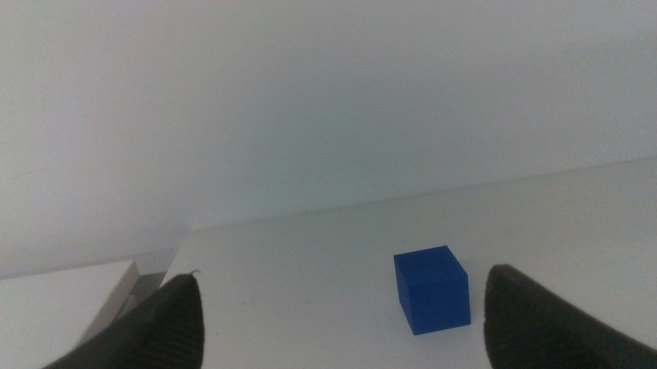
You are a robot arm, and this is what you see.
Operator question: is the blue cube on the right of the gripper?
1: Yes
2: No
1
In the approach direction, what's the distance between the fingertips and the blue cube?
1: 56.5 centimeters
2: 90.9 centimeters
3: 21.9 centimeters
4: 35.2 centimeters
3
